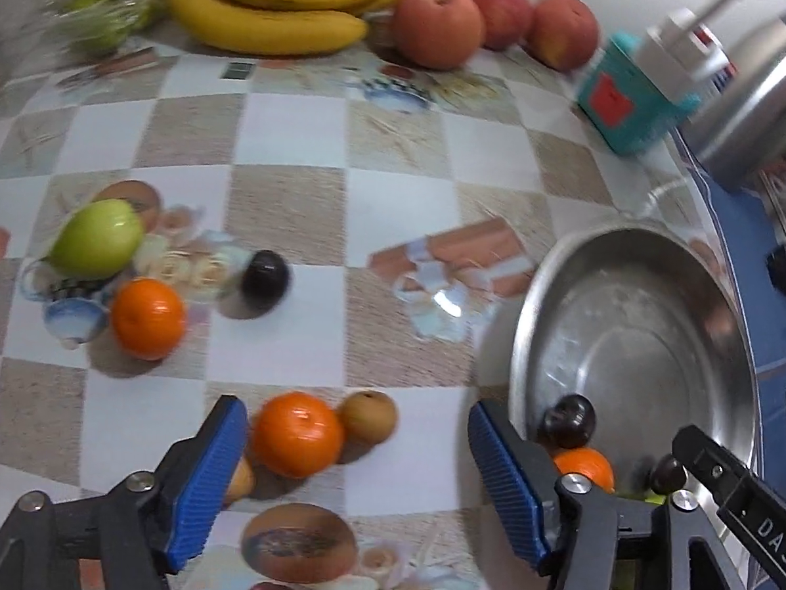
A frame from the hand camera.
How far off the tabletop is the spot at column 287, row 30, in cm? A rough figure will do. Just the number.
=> 2
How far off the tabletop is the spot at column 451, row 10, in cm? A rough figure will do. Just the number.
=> 5
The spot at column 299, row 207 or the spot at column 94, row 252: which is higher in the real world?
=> spot at column 94, row 252
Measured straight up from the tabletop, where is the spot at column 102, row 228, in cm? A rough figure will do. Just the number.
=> 3
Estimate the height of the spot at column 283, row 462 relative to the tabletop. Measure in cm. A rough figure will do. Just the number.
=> 3
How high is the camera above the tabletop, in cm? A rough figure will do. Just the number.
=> 19
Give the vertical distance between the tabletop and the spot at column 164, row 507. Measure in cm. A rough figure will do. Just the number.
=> 11
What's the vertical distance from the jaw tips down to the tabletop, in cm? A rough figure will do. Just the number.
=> 6
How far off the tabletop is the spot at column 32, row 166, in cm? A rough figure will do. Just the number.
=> 0
